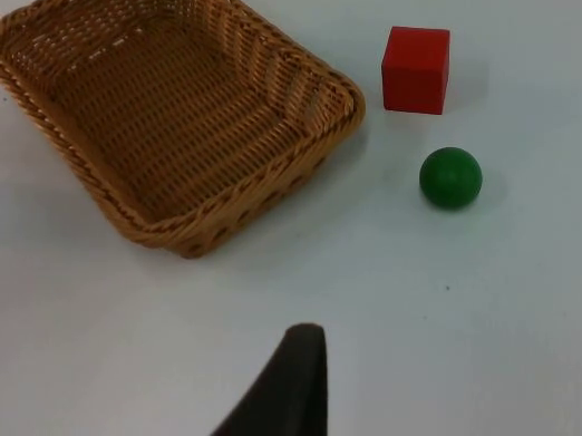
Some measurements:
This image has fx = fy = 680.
**From this photo, how wide is the green ball?
(a) 4 centimeters
(b) 2 centimeters**
a

**Work out how far the basket is from the camera's viewpoint.
(a) 47 centimeters
(b) 69 centimeters**
a

**Looking at the red cube, how wide is it?
(a) 5 centimeters
(b) 3 centimeters
(c) 1 centimeter**
a

